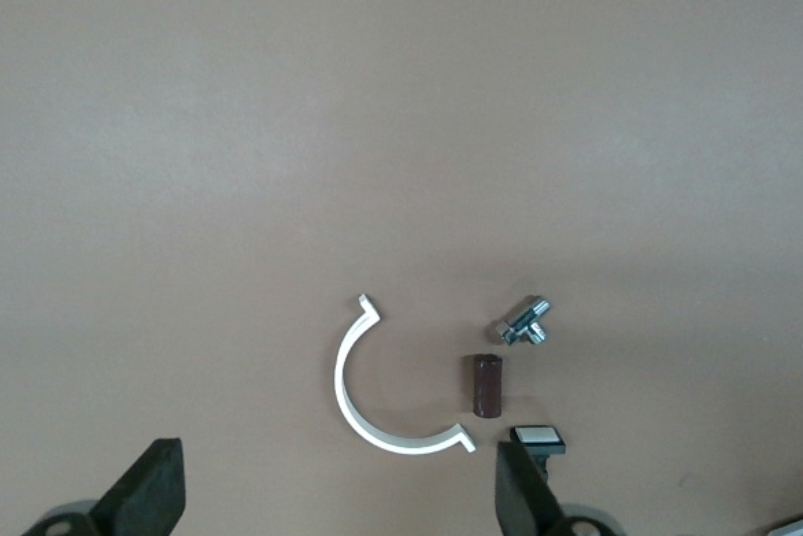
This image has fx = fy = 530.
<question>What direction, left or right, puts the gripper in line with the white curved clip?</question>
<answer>It's right for the white curved clip.</answer>
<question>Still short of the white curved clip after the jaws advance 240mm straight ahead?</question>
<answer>Yes</answer>
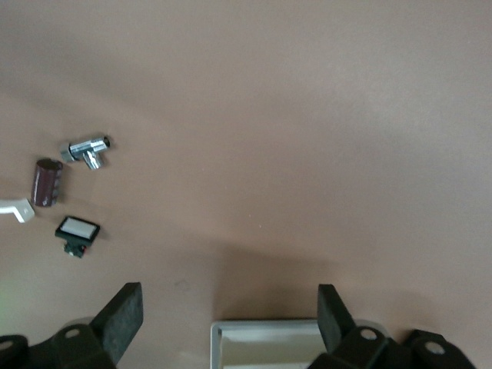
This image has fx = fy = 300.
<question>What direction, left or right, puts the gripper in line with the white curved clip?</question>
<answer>It's left for the white curved clip.</answer>
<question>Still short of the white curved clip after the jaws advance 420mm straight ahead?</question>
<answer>No</answer>
